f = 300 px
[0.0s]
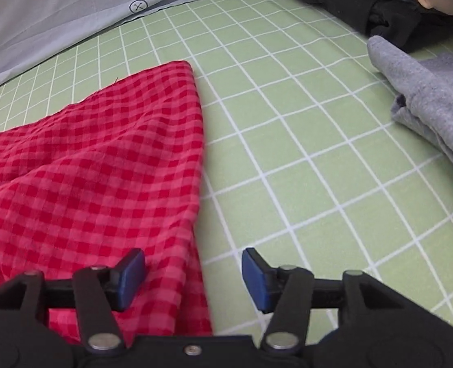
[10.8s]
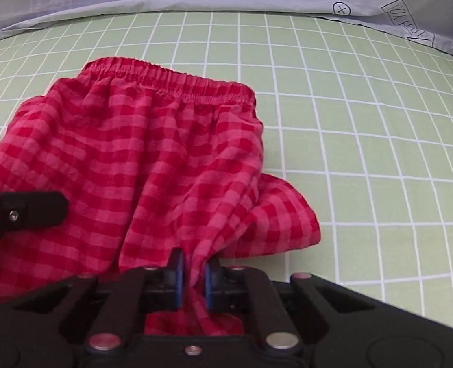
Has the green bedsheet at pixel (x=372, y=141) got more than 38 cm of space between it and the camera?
No
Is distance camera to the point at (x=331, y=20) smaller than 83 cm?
Yes
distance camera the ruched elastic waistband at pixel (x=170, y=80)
Approximately 19.7 cm
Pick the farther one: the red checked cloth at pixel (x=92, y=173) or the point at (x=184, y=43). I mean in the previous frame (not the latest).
The point at (x=184, y=43)
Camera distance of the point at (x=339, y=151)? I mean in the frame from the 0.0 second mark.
Approximately 22.2 cm
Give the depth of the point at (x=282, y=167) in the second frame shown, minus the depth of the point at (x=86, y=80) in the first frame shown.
-9.2 cm
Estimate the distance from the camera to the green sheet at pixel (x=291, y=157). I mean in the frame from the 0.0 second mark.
Approximately 22.6 cm
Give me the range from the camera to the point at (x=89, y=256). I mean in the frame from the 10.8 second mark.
Approximately 13.3 cm
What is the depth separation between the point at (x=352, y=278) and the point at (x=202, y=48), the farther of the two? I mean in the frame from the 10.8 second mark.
Approximately 13.6 cm
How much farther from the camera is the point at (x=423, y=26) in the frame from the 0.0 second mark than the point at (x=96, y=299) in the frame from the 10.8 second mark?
18.7 cm
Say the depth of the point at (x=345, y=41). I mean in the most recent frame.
Approximately 35.9 cm
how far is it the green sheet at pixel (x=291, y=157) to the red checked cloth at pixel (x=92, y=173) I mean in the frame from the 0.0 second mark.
Approximately 14.3 cm
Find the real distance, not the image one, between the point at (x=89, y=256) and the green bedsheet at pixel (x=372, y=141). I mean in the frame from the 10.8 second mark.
Approximately 26.0 cm
